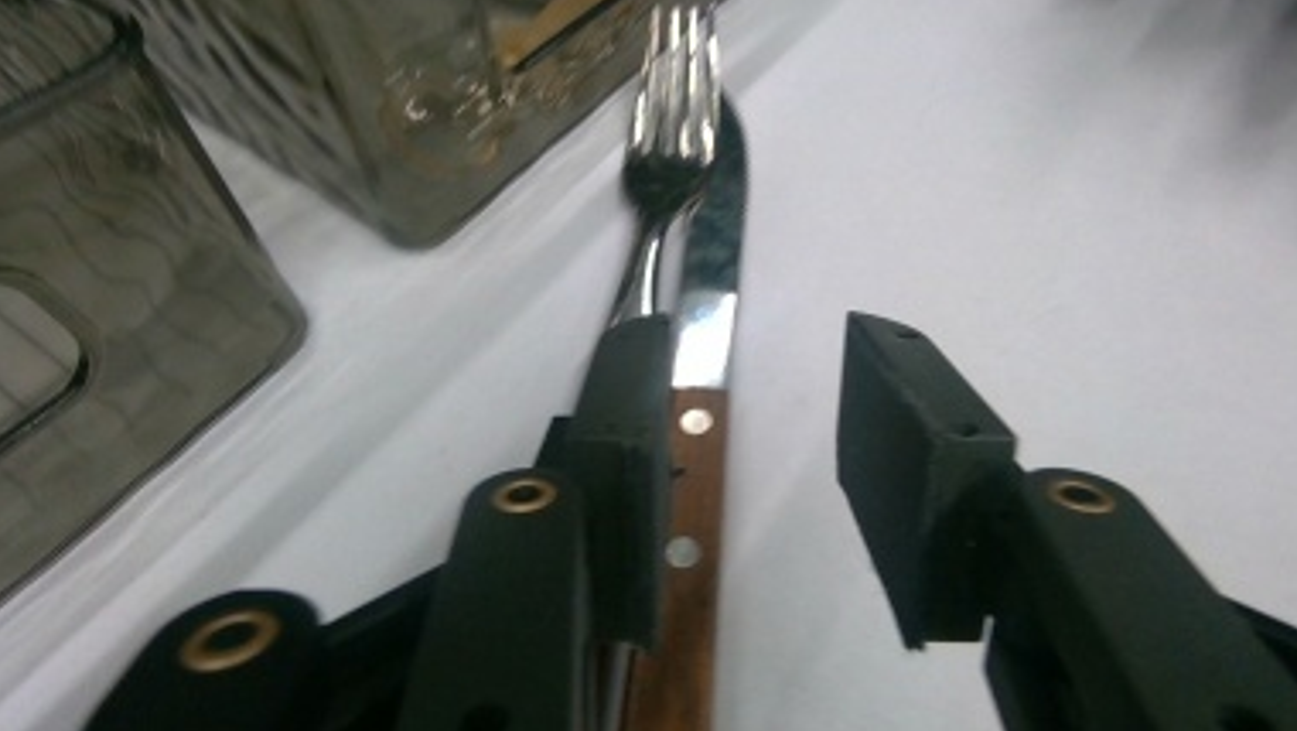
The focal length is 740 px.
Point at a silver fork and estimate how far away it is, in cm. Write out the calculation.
Location: (677, 104)
Edges: (625, 159), (709, 173)
Span in pixels = sqrt((709 - 625)^2 + (173 - 159)^2) = 85 px
Actual span ≈ 2.4 cm
Distance from the camera = focal length * actual span / span in pixels = 740 * 2.4 / 85 = 20.9 cm
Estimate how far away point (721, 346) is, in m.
0.172
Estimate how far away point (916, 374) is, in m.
0.086
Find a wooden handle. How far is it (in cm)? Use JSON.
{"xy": [670, 678], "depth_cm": 12.5}
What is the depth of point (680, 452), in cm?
15.0
